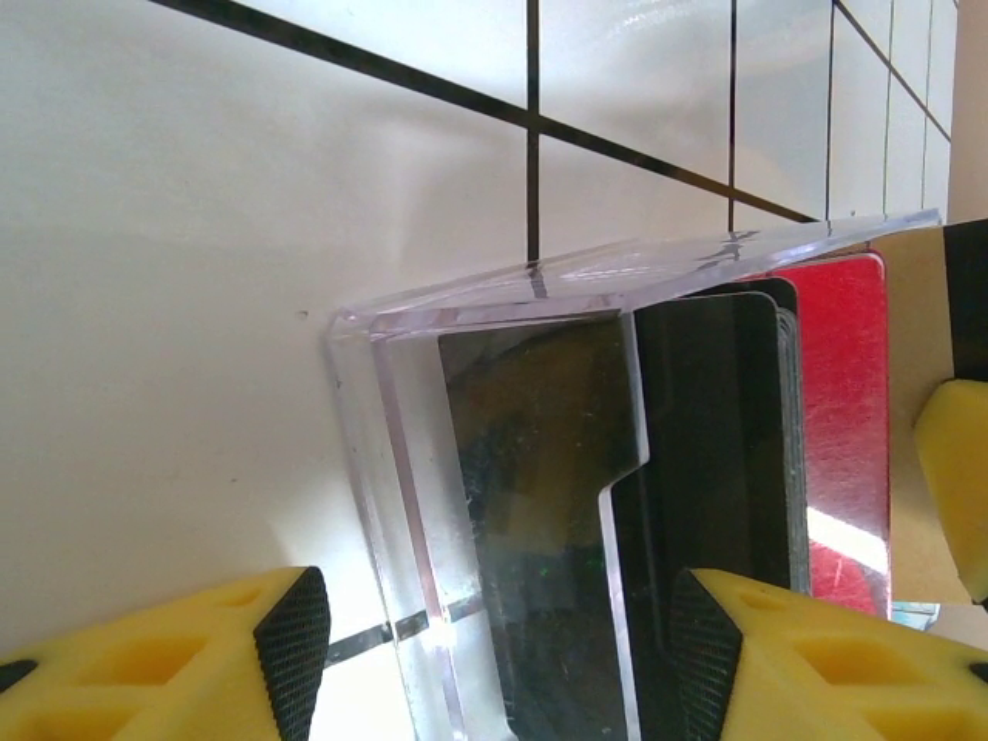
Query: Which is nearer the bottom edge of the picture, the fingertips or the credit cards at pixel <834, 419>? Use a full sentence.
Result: The fingertips are nearer the bottom of the picture than the credit cards at pixel <834, 419>.
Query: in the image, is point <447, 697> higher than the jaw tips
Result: No.
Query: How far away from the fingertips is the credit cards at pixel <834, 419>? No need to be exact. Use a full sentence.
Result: The gap from the gripper tips to the credit cards at pixel <834, 419> is around 8 cm.
